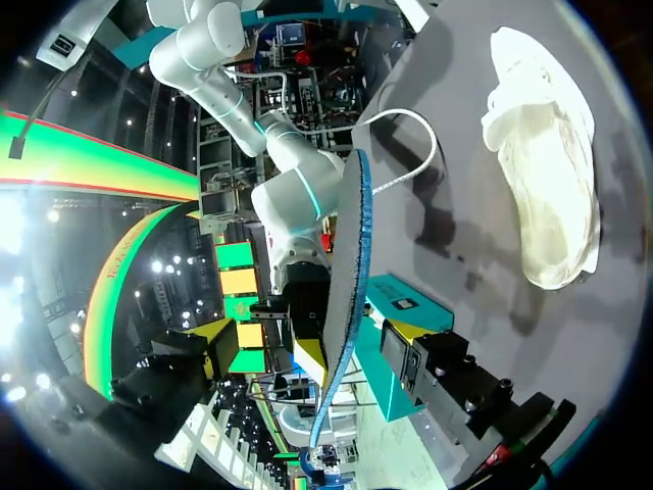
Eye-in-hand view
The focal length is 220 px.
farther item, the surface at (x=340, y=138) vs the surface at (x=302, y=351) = The surface at (x=340, y=138)
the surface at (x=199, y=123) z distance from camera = 201 cm
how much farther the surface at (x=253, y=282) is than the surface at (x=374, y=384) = 584 cm
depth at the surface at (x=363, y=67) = 195 cm
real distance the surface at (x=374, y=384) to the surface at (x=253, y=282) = 628 cm
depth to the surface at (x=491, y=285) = 27 cm
